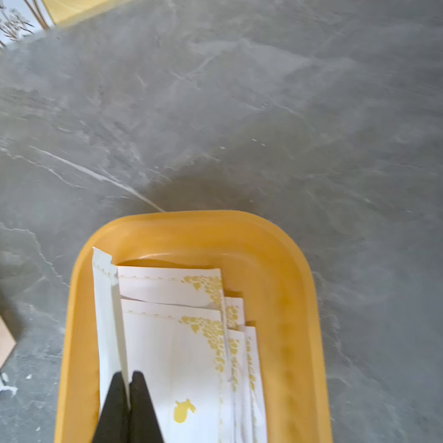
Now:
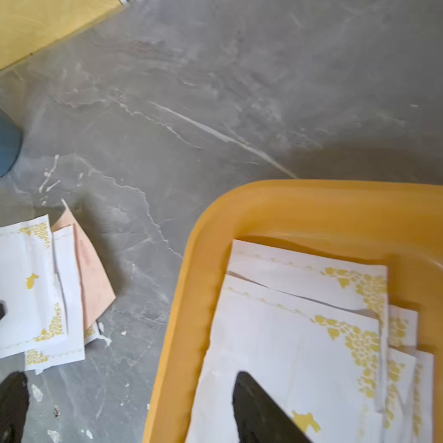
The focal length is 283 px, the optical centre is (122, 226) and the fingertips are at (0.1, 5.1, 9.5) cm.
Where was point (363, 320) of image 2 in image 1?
[211, 312]
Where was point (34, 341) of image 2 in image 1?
out of view
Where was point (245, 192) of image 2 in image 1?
[112, 228]
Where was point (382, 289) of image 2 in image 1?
[219, 286]
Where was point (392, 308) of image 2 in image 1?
[226, 299]
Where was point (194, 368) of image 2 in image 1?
[95, 391]
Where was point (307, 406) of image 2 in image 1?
[184, 394]
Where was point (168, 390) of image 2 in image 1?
[70, 419]
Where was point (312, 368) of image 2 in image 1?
[184, 360]
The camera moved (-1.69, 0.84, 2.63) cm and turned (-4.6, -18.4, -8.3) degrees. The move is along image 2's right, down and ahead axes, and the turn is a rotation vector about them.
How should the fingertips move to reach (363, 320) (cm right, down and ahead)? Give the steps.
Match in image 1: (211, 312)
Lens distortion: small
Corrected for the turn = (211, 312) rotated by (4.6, 18.4, 8.3) degrees = (307, 320)
Shift in x = 307 − 363 = -56 px
Pixels from centre = 307 − 122 = 185 px
Depth = (focal length × move right − pixels from centre × move ahead) ÷ shift = (283 × (-1.69) − 185 × 2.63) ÷ (-56) = (-478.27 − 486.55) ÷ (-56) = -964.82 ÷ (-56) = 17.2 cm
Right of the camera ≈ 14.6 cm
Down from the camera ≈ 5.3 cm
From the fingertips = (right, down, depth) − fingertips = (14.6, 5.3, 17.2) − (0.1, 5.1, 9.5) = (14.5, 0.2, 7.7) cm
Is that point where the fingertips would close? no
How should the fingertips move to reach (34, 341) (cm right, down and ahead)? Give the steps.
Match in image 1: out of view, so can't triangulate
Depth ≈ 32.4 cm
Right of the camera ≈ -10.0 cm
Down from the camera ≈ 12.2 cm
From the fingertips = (right, down, depth) − fingertips = (-10.0, 12.2, 32.4) − (0.1, 5.1, 9.5) = (-10.1, 7.1, 22.9) cm
Is that point where the fingertips would close? no
